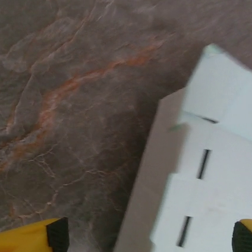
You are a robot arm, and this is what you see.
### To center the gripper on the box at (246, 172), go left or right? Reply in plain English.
To grasp the box at (246, 172), the jaws have to slide right.

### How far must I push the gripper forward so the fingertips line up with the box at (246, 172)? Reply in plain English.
Moving straight along its axis, the tool tip reaches the level of the box at (246, 172) after 7.5 cm.

